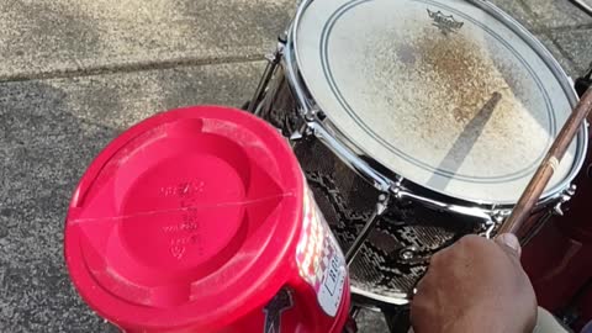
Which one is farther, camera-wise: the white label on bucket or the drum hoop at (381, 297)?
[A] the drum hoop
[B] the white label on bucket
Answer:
[A]
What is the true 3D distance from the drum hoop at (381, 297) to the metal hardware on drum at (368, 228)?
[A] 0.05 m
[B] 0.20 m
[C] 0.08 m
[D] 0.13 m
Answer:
[D]
